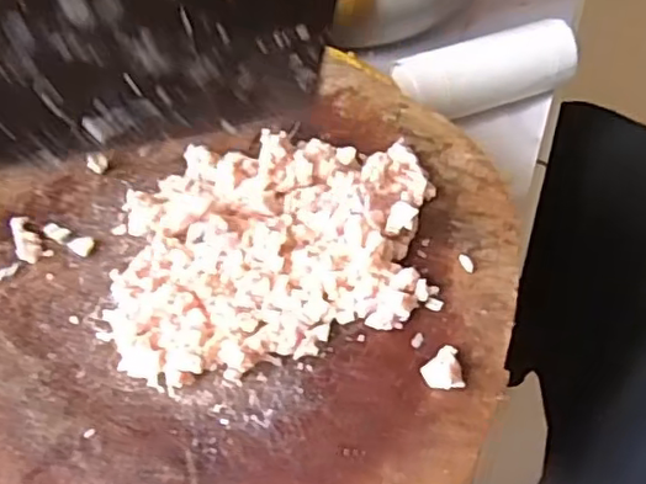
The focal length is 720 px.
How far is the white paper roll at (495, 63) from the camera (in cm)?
49.5
